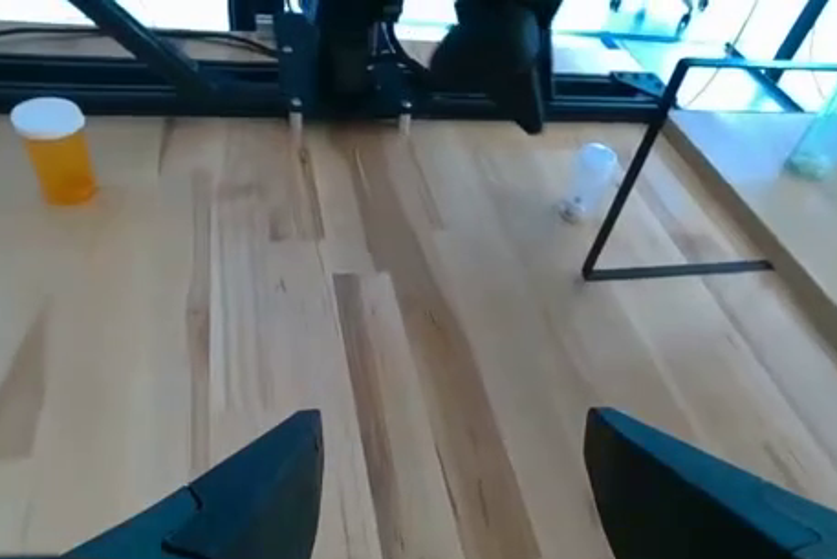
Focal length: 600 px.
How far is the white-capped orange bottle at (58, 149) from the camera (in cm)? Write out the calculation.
Actual size: about 3.9 cm
Edges: (32, 161), (84, 138)
Size in pixels = sqrt((84 - 32)^2 + (161 - 138)^2) = 57 px
Depth = focal length * actual size / size in pixels = 600 * 3.9 / 57 = 41.1 cm
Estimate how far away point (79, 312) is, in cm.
38.5
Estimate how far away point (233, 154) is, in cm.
52.0
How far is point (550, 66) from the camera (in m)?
0.414
